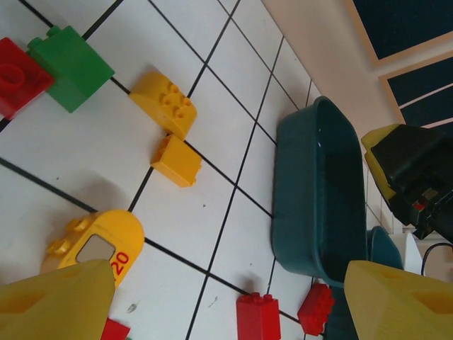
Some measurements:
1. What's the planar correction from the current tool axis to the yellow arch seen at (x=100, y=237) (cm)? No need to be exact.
8 centimetres left / 4 centimetres down
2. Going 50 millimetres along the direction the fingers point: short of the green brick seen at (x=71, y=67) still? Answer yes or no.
yes
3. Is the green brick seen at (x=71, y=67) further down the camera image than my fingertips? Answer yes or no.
no
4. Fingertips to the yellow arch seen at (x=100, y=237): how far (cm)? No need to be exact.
about 11 centimetres
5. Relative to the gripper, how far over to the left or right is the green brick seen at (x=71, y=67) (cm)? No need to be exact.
10 centimetres left
